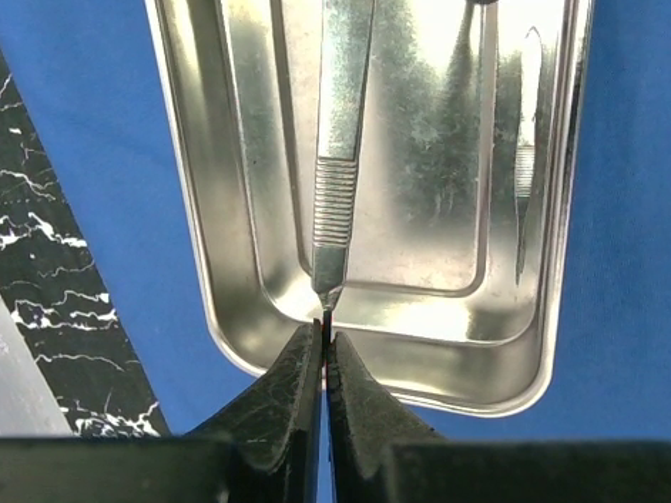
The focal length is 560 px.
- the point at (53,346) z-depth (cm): 40
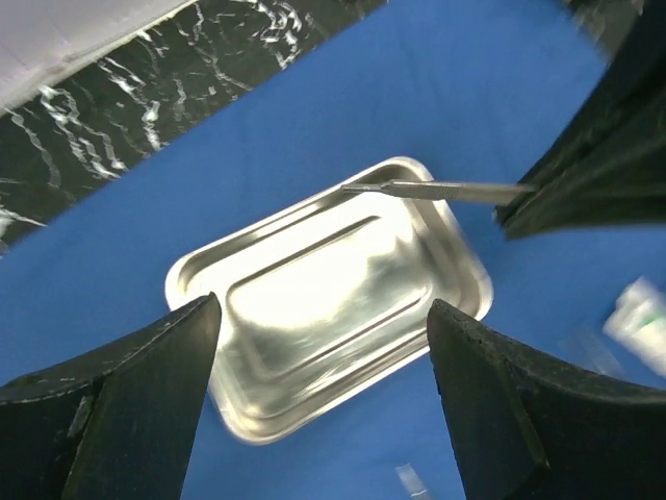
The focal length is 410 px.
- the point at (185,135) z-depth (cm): 38
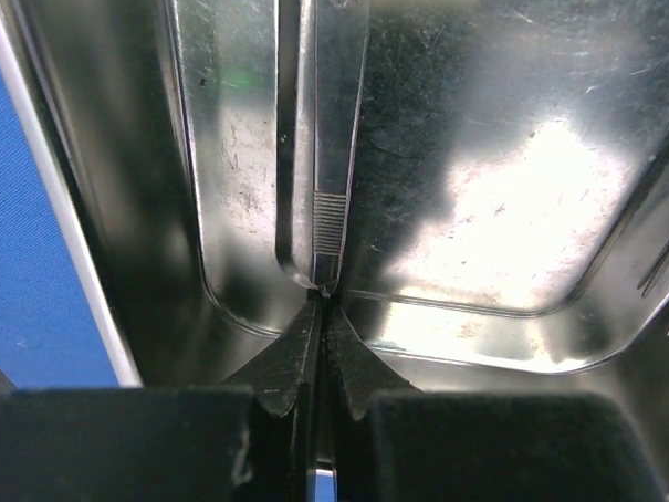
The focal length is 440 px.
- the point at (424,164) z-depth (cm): 11
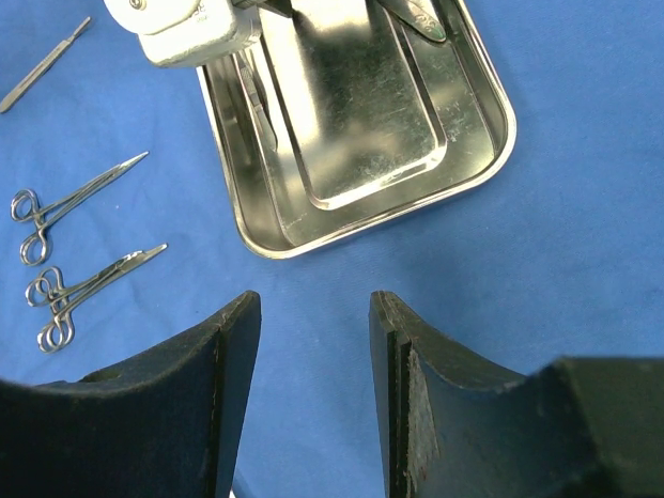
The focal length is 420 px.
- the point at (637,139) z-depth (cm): 22
